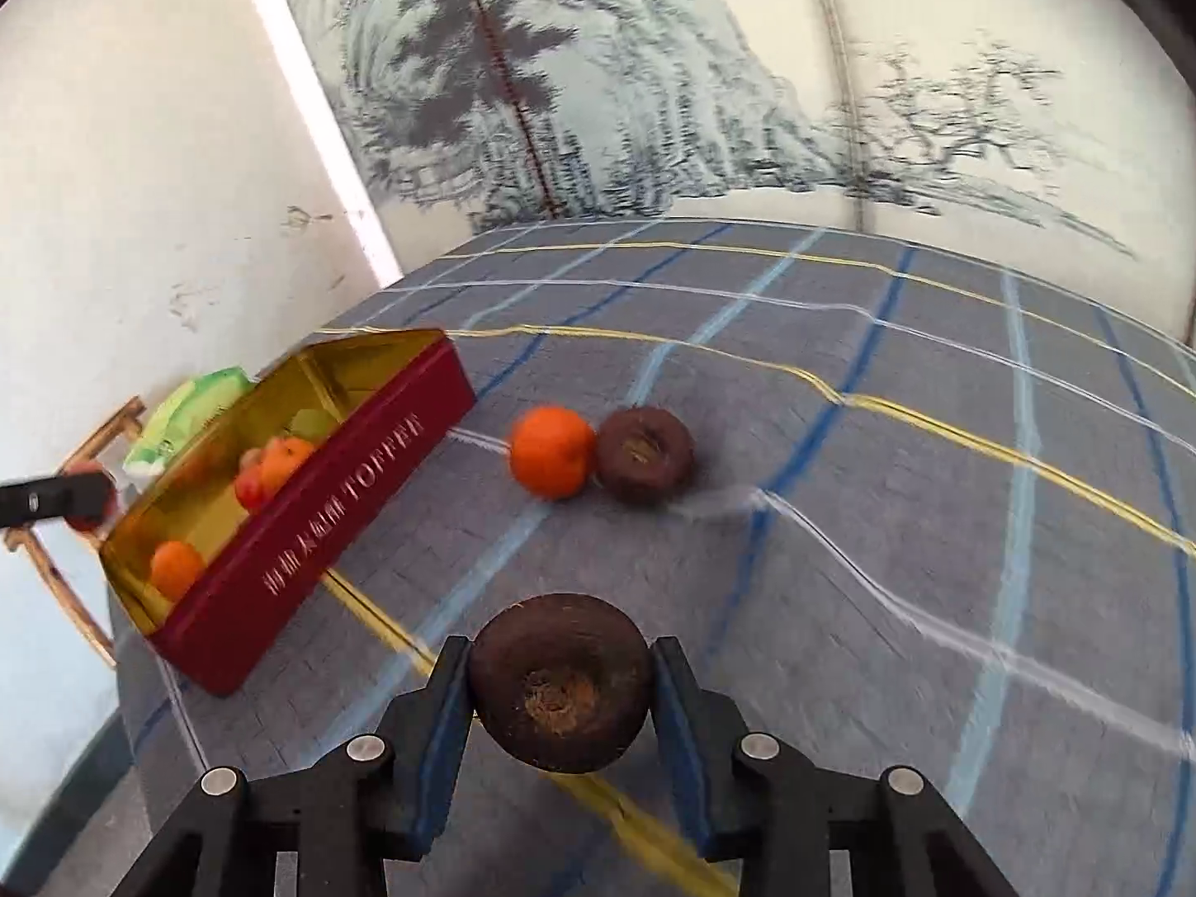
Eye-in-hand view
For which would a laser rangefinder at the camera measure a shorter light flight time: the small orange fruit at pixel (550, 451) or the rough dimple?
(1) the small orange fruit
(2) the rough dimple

(2) the rough dimple

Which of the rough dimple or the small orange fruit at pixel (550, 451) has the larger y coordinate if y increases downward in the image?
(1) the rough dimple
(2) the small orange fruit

(1) the rough dimple

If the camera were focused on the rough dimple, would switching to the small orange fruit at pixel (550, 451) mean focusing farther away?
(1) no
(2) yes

(2) yes

